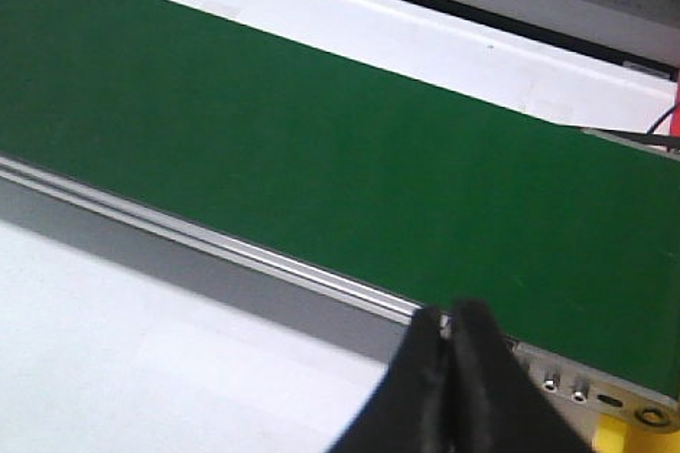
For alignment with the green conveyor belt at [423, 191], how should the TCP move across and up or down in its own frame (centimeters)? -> 1.5 to the left, 7.6 down
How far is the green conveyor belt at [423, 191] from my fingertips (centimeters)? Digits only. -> 26.9
